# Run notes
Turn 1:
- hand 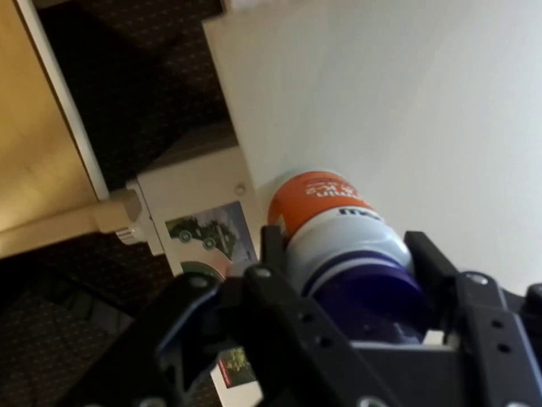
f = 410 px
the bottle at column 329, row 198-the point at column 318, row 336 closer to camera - the point at column 318, row 336
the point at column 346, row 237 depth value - 0.146 meters
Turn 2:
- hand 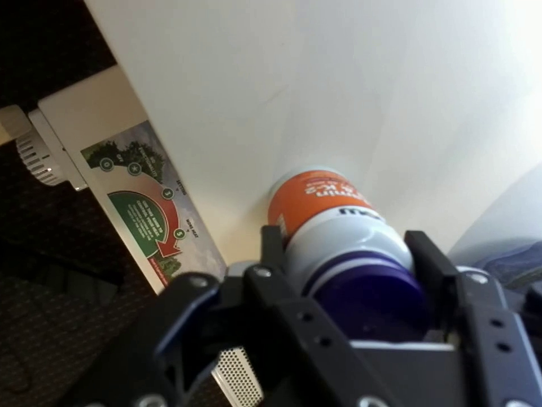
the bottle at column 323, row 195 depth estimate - 0.177 meters
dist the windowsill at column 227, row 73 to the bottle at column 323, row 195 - 0.072 meters
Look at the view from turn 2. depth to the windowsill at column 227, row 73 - 0.191 meters
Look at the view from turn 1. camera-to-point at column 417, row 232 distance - 0.160 meters
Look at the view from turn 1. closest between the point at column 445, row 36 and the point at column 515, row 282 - the point at column 445, row 36
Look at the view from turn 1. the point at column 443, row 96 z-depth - 0.208 meters
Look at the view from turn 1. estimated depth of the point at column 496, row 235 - 0.234 meters
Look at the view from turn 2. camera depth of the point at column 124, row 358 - 0.087 meters
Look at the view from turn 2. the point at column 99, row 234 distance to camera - 1.021 meters
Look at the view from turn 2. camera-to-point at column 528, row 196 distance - 0.235 meters
